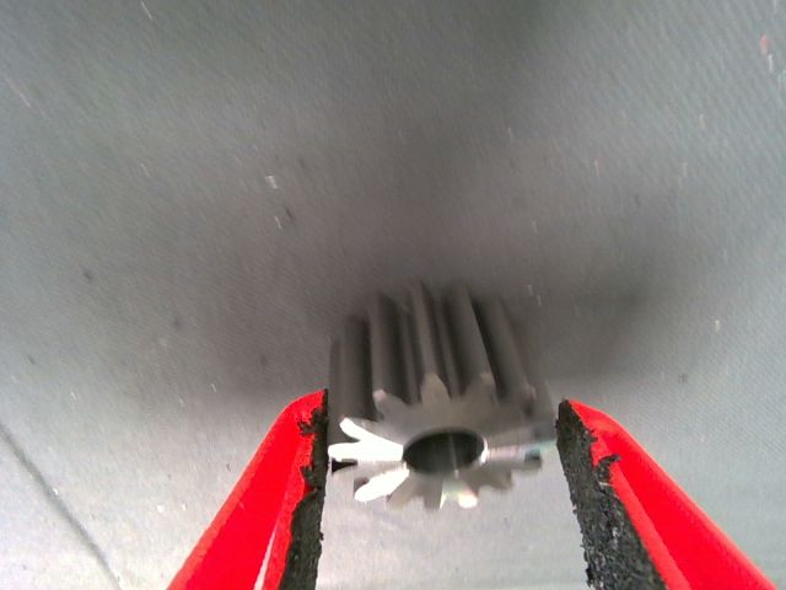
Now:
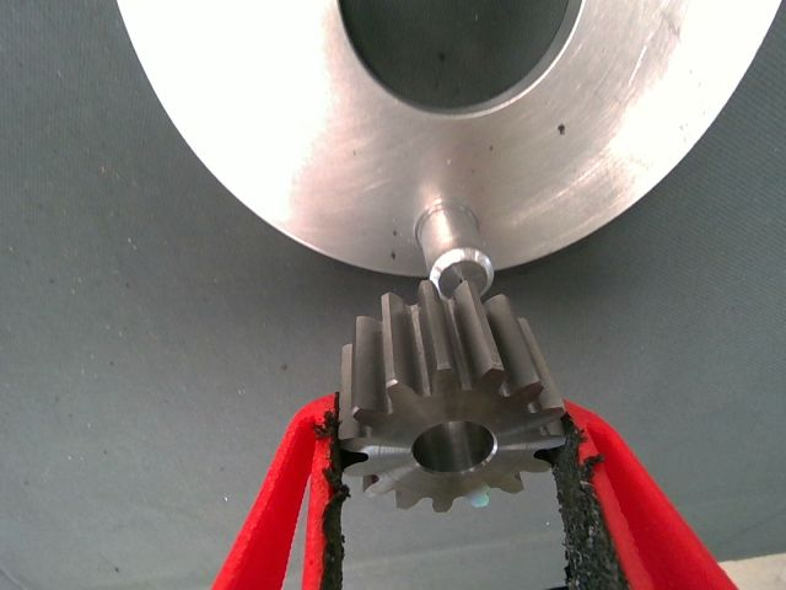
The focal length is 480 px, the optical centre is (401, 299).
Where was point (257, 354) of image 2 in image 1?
[659, 366]
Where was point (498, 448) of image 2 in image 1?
on the gripper
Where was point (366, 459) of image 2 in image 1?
on the gripper
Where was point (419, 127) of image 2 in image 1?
out of view
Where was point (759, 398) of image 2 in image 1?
out of view
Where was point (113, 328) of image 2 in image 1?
[527, 301]
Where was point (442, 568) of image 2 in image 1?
out of view
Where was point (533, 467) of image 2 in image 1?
on the gripper
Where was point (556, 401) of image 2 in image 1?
on the gripper
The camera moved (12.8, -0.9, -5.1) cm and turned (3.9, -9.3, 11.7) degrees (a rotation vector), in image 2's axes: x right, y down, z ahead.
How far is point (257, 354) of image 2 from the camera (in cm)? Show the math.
In image 1: (659, 366)
Lens distortion: small
With the camera's turn undone = (659, 366) rotated by (-3.9, 9.3, -11.7) degrees = (786, 340)
Shift in x = 786 − 257 = 529 px
Pixels from centre = 786 − 401 = 385 px
Depth = (focal length × move right − pixels from centre × move ahead) / shift = (480 × 12.8 − 385 × (-5.1)) / 529 = (6144 − (-1963.5)) / 529 = 8107.5 / 529 = 15.3 cm
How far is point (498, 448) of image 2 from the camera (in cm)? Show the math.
In image 1: it moves with the camera, so can't triangulate
Depth by eye ≈ 8.7 cm
